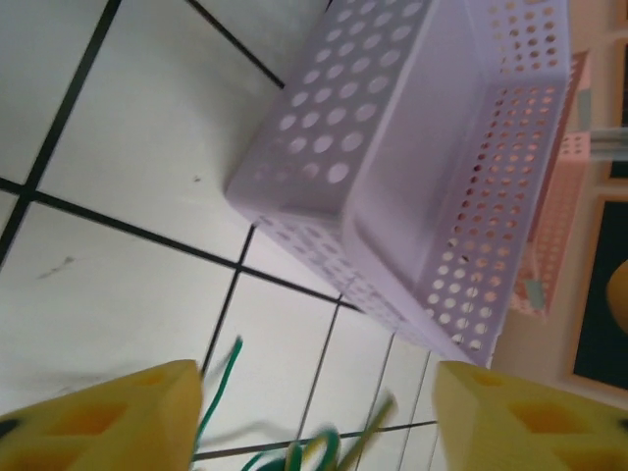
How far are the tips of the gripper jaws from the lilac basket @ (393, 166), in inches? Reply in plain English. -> The distance separating the lilac basket @ (393, 166) from the fingertips is 9.4 inches.
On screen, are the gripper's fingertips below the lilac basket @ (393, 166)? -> Yes.
